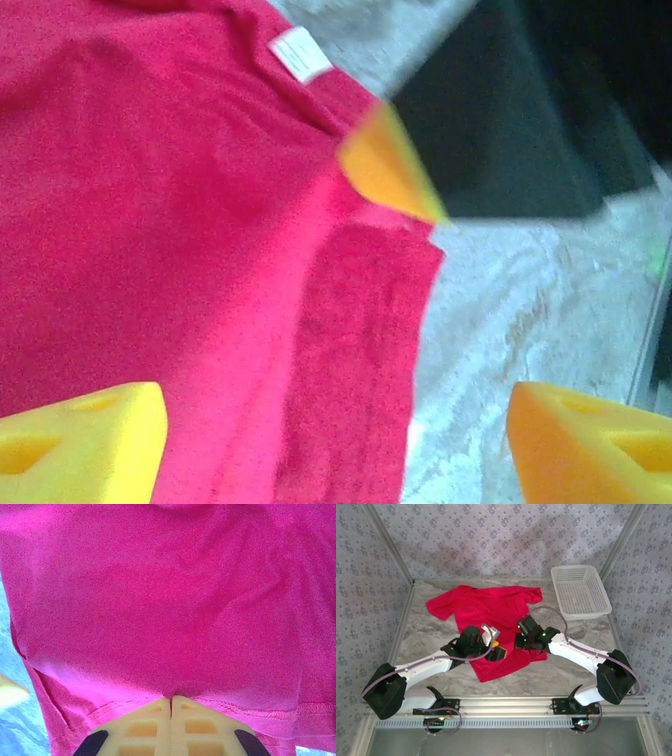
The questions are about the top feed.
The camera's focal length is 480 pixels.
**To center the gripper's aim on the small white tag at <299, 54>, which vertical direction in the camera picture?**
up

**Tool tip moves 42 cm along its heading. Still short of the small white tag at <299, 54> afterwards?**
no

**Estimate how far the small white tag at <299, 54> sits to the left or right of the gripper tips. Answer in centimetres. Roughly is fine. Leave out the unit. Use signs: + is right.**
-2

